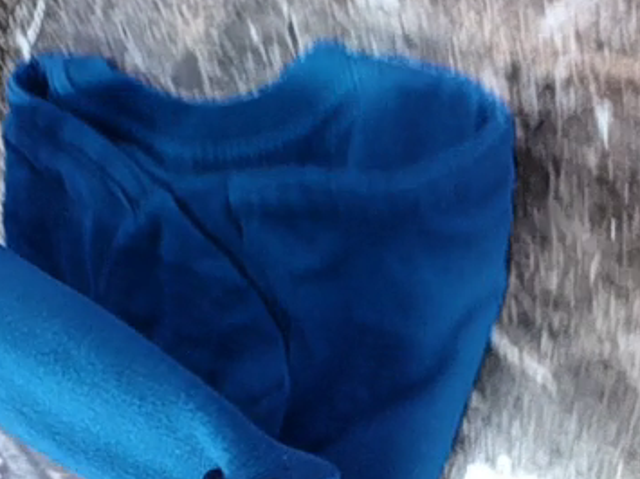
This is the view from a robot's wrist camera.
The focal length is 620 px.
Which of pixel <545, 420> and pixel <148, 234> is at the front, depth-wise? Pixel <545, 420>
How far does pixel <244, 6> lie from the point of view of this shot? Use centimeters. 20.1 centimetres
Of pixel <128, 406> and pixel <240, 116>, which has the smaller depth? Pixel <128, 406>
